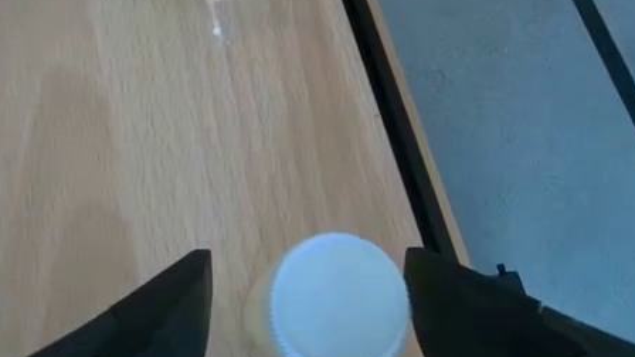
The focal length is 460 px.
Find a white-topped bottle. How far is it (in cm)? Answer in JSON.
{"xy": [336, 308], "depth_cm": 8.2}
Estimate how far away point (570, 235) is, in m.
1.171
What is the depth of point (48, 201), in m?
0.140
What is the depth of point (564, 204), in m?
1.196
